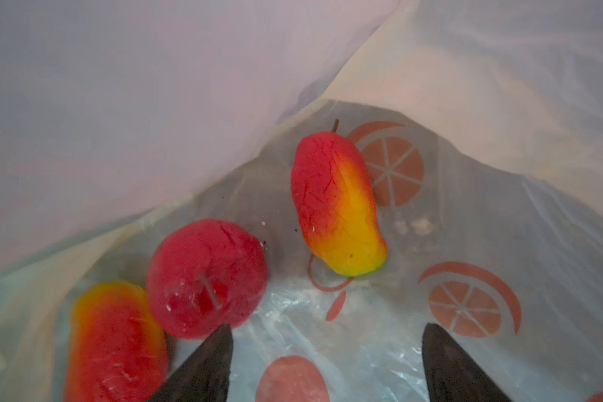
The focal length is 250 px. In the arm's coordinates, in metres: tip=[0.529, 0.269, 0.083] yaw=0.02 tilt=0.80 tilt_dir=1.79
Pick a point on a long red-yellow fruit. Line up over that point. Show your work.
Long red-yellow fruit: at (336, 208)
Going straight down, the gripper lands at: (349, 310)
Error right in the image ≈ -0.001 m
Error up in the image ≈ 0.052 m
Image right, in the arm's axes = (cos(yaw), sin(yaw)) = (cos(0.02), sin(0.02)) = (1.000, 0.020)
Image up, in the arm's axes = (-sin(yaw), cos(yaw)) = (-0.020, 1.000)
Move = error right * image right + error up * image up = -0.001 * (1.000, 0.020) + 0.052 * (-0.020, 1.000) = (-0.002, 0.052) m
New position = tip + move = (0.529, 0.269) + (-0.002, 0.052) = (0.527, 0.321) m
Length of the move = sqrt((-0.002)^2 + 0.052^2) = 0.052 m
Lined up already (within 0.02 m)? 0.052 >= 0.02, so no
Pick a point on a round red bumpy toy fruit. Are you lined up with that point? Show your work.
Round red bumpy toy fruit: at (204, 278)
Going straight down, the gripper lands at: (349, 310)
Error right in the image ≈ -0.072 m
Error up in the image ≈ 0.018 m
Image right, in the arm's axes = (cos(yaw), sin(yaw)) = (cos(0.02), sin(0.02)) = (1.000, 0.020)
Image up, in the arm's axes = (-sin(yaw), cos(yaw)) = (-0.020, 1.000)
Move = error right * image right + error up * image up = -0.072 * (1.000, 0.020) + 0.018 * (-0.020, 1.000) = (-0.072, 0.017) m
New position = tip + move = (0.529, 0.269) + (-0.072, 0.017) = (0.457, 0.286) m
Length of the move = sqrt((-0.072)^2 + 0.017^2) = 0.074 m
Lined up (within 0.02 m)? 0.074 >= 0.02, so no
